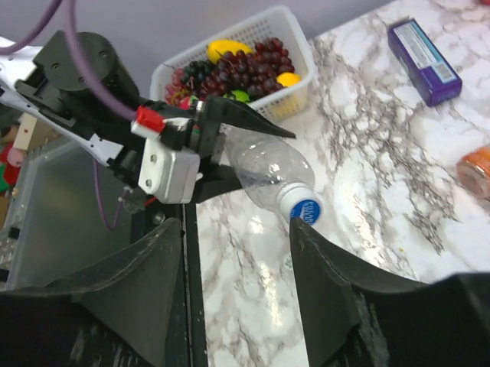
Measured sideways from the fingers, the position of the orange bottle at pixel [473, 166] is 0.310 metres to the right.
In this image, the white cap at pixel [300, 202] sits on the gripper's right.
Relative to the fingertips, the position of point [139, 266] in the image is lower.
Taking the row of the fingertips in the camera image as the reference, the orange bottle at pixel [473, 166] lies above it.
